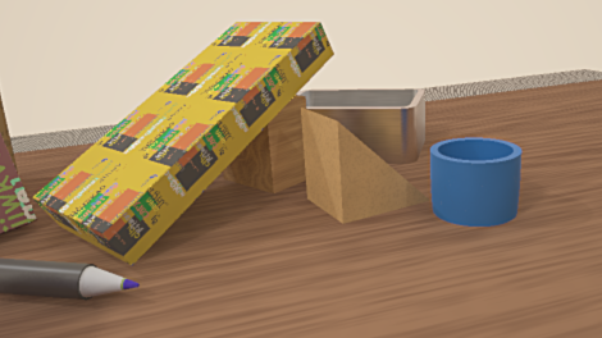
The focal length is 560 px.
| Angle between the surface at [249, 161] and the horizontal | 90° |
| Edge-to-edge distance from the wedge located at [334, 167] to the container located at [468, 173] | 0.5 cm |
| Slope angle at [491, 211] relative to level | 87° |
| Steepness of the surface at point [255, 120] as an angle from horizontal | 90° |
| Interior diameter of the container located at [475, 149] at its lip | 4.5 cm |
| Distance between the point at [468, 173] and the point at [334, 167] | 7.9 cm |
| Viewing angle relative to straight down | 72° |
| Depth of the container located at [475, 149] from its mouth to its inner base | 3.2 cm |
